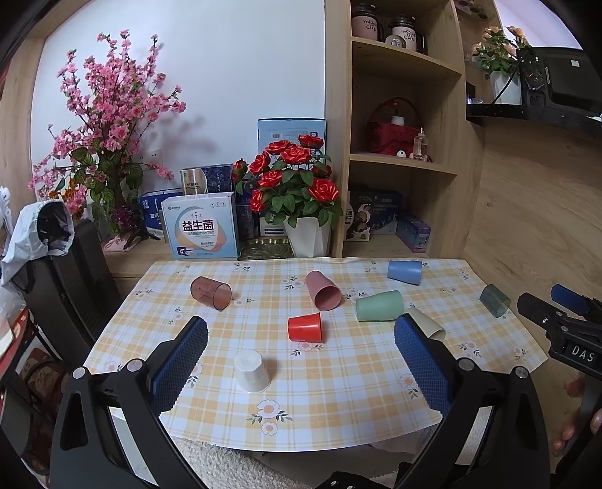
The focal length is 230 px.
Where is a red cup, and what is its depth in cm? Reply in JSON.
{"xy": [306, 327], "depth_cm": 44.4}
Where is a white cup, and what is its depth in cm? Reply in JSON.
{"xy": [252, 371], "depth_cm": 33.3}
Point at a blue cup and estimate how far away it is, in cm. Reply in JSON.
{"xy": [405, 272], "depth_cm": 64.0}
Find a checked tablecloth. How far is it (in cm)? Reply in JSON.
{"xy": [339, 395], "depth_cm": 35.1}
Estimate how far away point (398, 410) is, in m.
0.309
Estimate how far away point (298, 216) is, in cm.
65.6
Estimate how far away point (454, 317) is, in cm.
50.9
